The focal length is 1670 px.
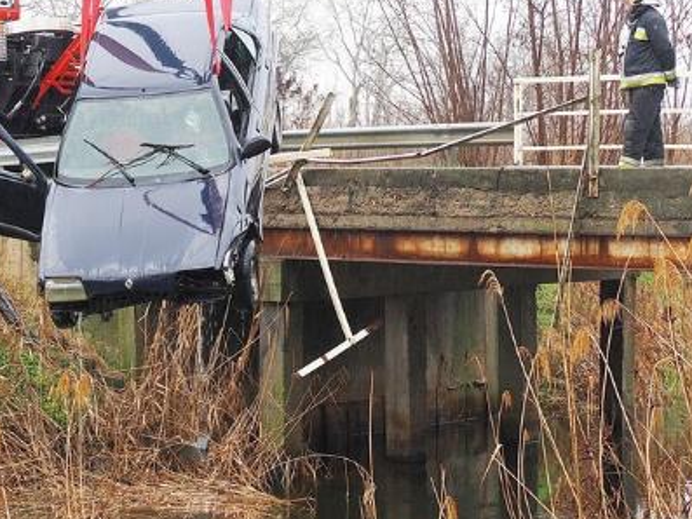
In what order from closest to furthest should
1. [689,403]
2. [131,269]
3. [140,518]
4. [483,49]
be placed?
[689,403]
[131,269]
[140,518]
[483,49]

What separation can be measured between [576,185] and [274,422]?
4523mm

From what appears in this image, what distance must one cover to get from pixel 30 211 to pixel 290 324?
5116 mm

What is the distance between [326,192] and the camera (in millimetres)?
13402

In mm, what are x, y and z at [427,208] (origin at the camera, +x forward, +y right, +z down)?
(12698, 620, -390)

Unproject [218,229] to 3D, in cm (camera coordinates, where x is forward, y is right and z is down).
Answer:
(1076, -82, -20)

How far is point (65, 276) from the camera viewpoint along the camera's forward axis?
34.8ft

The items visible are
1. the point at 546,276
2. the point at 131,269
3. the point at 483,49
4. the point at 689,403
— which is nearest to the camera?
the point at 689,403

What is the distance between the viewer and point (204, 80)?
1210 centimetres

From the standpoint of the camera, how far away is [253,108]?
485 inches

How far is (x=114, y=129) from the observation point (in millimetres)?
11854

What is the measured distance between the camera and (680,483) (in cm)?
593

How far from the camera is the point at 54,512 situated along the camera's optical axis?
1328cm

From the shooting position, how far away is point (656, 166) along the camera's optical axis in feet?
41.1

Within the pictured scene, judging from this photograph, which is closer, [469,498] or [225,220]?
[225,220]

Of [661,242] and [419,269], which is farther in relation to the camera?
[419,269]

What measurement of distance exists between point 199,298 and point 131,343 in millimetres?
4759

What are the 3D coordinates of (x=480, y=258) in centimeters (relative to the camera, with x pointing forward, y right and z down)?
(1255, 100, -1)

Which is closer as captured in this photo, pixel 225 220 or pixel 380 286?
pixel 225 220

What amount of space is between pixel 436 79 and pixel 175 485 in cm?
776

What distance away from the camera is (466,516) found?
47.6 feet

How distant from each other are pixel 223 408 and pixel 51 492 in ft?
6.42

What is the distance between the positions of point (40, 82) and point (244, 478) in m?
5.62
